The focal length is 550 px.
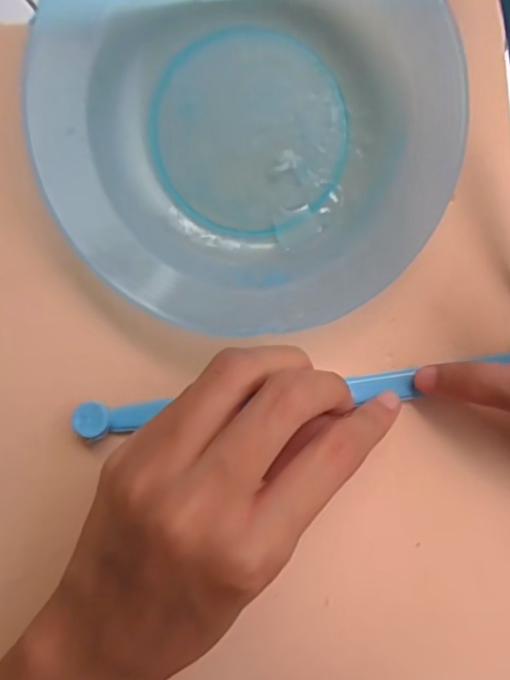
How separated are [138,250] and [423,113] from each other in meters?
0.102

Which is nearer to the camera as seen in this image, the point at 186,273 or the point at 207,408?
the point at 207,408

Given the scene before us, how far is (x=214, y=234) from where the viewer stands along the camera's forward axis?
0.642 ft

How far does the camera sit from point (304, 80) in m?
0.191

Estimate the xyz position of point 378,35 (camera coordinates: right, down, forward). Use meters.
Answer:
(0.040, -0.096, 0.181)

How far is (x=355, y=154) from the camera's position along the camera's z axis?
193 mm

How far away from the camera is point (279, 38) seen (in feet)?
0.624

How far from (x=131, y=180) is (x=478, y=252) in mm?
122

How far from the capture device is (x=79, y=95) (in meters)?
0.183

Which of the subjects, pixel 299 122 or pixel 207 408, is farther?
pixel 299 122

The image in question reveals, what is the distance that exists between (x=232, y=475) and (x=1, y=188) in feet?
0.448

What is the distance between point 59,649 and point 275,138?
0.183 m

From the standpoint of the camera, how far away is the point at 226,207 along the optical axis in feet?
0.651

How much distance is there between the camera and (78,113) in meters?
0.184

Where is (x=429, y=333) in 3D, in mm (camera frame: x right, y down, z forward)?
(64, -2, 201)

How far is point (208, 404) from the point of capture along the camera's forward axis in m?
0.161

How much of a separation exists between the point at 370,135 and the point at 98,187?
0.092 meters

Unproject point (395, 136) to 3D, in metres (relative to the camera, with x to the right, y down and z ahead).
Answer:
(0.047, -0.067, 0.186)

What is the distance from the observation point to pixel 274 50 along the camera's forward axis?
0.626ft

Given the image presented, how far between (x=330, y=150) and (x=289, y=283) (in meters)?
0.049
